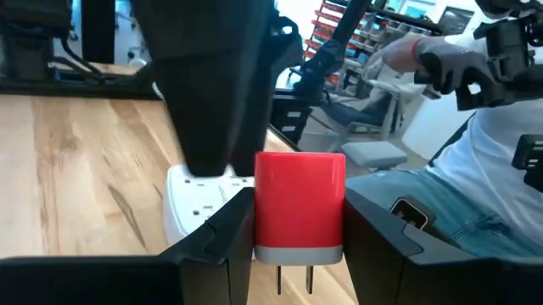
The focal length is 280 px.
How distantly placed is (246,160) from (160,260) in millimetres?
116

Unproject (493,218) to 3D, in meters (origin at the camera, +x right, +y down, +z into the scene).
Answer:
(0.449, 0.129, 0.556)

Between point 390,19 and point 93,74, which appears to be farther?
point 390,19

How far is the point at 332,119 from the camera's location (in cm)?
195.7

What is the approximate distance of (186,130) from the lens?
99 millimetres

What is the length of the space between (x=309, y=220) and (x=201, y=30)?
73 millimetres

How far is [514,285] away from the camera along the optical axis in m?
0.036

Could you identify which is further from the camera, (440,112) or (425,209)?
(440,112)

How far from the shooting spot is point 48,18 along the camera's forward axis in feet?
1.193

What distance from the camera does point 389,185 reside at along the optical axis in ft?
2.145

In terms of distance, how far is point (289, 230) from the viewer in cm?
8.9

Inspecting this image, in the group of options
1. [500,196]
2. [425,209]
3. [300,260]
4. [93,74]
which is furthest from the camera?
[500,196]

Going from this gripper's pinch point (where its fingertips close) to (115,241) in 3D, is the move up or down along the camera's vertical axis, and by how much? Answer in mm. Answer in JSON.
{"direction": "down", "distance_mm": 59}

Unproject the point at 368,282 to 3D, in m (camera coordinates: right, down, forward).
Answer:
(0.027, 0.036, 0.077)

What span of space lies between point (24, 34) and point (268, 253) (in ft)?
1.572

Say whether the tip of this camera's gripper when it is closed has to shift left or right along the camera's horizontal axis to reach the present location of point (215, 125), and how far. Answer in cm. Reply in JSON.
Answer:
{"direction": "left", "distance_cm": 3.1}

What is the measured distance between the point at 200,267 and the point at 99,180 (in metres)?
0.314

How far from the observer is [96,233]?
24.5 centimetres

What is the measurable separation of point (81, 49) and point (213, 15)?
872mm

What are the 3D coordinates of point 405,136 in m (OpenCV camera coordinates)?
(1.493, -0.210, 3.114)

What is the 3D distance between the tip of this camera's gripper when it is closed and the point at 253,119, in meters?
0.061

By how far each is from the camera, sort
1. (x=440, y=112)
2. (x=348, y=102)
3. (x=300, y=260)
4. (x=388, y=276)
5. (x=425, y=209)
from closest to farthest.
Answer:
(x=388, y=276) < (x=300, y=260) < (x=425, y=209) < (x=348, y=102) < (x=440, y=112)

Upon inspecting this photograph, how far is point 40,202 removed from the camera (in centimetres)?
25.3

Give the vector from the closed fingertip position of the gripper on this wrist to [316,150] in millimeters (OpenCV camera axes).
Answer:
(333, -58, 2083)

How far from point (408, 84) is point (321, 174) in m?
1.878

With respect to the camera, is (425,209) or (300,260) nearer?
(300,260)

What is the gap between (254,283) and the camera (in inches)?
10.06
